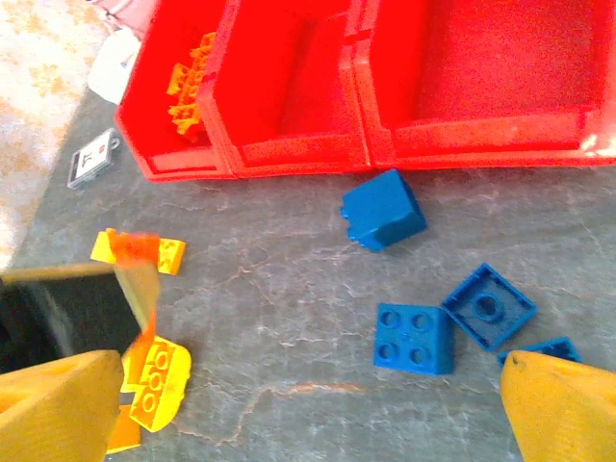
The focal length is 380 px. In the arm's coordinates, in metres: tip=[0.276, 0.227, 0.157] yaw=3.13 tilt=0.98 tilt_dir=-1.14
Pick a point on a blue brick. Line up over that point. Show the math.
Blue brick: at (414, 339)
Spot straight below the gripper: (432, 375)
Error right in the picture ≈ -0.006 m
Error up in the picture ≈ 0.017 m
Picture right, in the arm's axes = (cos(yaw), sin(yaw)) = (cos(3.13), sin(3.13)) = (-1.000, 0.012)
Picture up, in the arm's axes = (-sin(yaw), cos(yaw)) = (-0.012, -1.000)
Move = error right × picture right + error up × picture up = -0.006 × (-1.000, 0.012) + 0.017 × (-0.012, -1.000) = (0.006, -0.017) m
Goal = tip + move = (0.276, 0.227) + (0.006, -0.017) = (0.282, 0.210) m
Distance to move = √(0.006² + (-0.017)²) = 0.018 m
Lined up already (within 0.02 m)? 0.018 < 0.02, so yes
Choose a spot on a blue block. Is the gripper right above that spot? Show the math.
Blue block: at (381, 211)
Spot straight below the gripper: (432, 375)
Error right in the picture ≈ -0.019 m
Error up in the picture ≈ 0.091 m
Picture right, in the arm's axes = (cos(yaw), sin(yaw)) = (cos(3.13), sin(3.13)) = (-1.000, 0.012)
Picture up, in the arm's axes = (-sin(yaw), cos(yaw)) = (-0.012, -1.000)
Move = error right × picture right + error up × picture up = -0.019 × (-1.000, 0.012) + 0.091 × (-0.012, -1.000) = (0.018, -0.091) m
Goal = tip + move = (0.276, 0.227) + (0.018, -0.091) = (0.294, 0.136) m
Distance to move = √(0.018² + (-0.091)²) = 0.093 m
Lined up (within 0.02 m)? 0.093 ≥ 0.02, so no
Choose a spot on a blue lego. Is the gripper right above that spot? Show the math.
Blue lego: at (561, 346)
Spot straight below the gripper: (432, 375)
Error right in the picture ≈ 0.054 m
Error up in the picture ≈ 0.012 m
Picture right, in the arm's axes = (cos(yaw), sin(yaw)) = (cos(3.13), sin(3.13)) = (-1.000, 0.012)
Picture up, in the arm's axes = (-sin(yaw), cos(yaw)) = (-0.012, -1.000)
Move = error right × picture right + error up × picture up = 0.054 × (-1.000, 0.012) + 0.012 × (-0.012, -1.000) = (-0.054, -0.011) m
Goal = tip + move = (0.276, 0.227) + (-0.054, -0.011) = (0.222, 0.216) m
Distance to move = √((-0.054)² + (-0.011)²) = 0.055 m
Lined up (within 0.02 m)? 0.055 ≥ 0.02, so no
